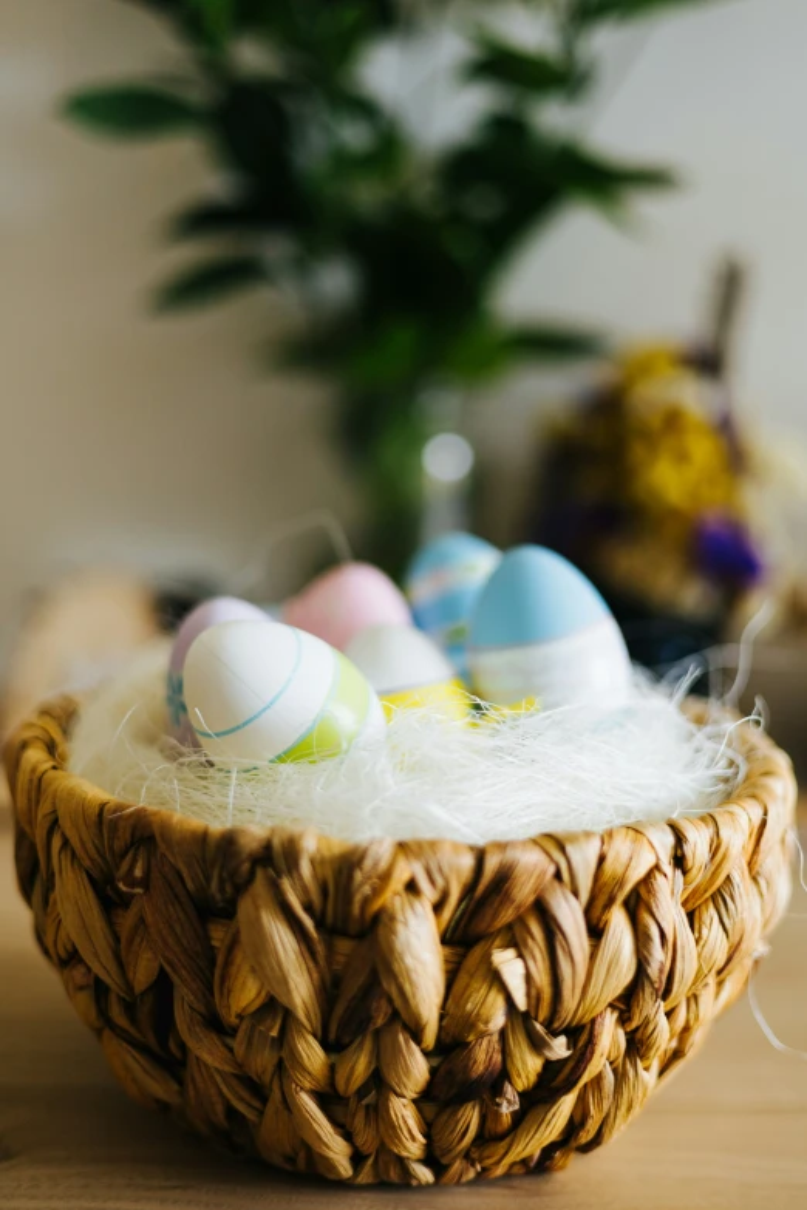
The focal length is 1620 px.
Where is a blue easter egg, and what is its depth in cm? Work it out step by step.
Position in the image: (544, 635)
Opposite edges: (489, 580), (612, 703)
Size in the image = √((612 - 489)² + (703 - 580)²) = 174 px
True size ≈ 5.3 cm
Distance = focal length · true size / size in the image = 1620 · 5.3 / 174 = 49.3 cm
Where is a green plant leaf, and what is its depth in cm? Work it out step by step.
Position in the image: (132, 112)
Opposite edges: (64, 107), (203, 116)
Size in the image = √((203 - 64)² + (116 - 107)²) = 139 px
True size ≈ 7.7 cm
Distance = focal length · true size / size in the image = 1620 · 7.7 / 139 = 89.7 cm
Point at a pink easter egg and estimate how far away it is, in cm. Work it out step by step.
Position in the image: (184, 645)
Opposite edges: (169, 730), (226, 597)
Size in the image = √((226 - 169)² + (730 - 597)²) = 145 px
True size ≈ 4.3 cm
Distance = focal length · true size / size in the image = 1620 · 4.3 / 145 = 48.0 cm
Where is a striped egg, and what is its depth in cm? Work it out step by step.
Position in the image: (275, 694)
Opposite edges: (186, 676), (384, 717)
Size in the image = √((384 - 186)² + (717 - 676)²) = 202 px
True size ≈ 5.4 cm
Distance = focal length · true size / size in the image = 1620 · 5.4 / 202 = 43.3 cm
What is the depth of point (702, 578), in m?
0.917
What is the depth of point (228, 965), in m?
0.372
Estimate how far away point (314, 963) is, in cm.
36.7
